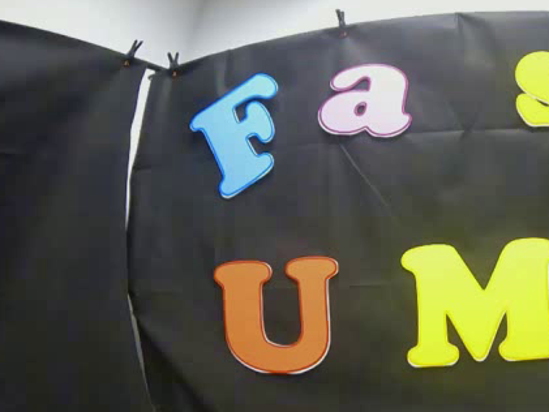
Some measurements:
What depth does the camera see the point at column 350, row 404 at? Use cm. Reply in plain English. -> The range from the camera to the point at column 350, row 404 is 80.2 cm.
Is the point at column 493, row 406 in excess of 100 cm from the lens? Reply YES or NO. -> NO
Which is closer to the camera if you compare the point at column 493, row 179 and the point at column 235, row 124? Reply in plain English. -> Measured from the camera, the closer of the point at column 493, row 179 and the point at column 235, row 124 is the point at column 493, row 179.
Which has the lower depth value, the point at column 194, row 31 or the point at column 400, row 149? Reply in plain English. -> When the point at column 194, row 31 and the point at column 400, row 149 are compared by distance to the camera, the closer is the point at column 400, row 149.
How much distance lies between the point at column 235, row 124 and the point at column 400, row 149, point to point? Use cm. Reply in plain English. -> The straight-line distance between the point at column 235, row 124 and the point at column 400, row 149 is 45.1 cm.
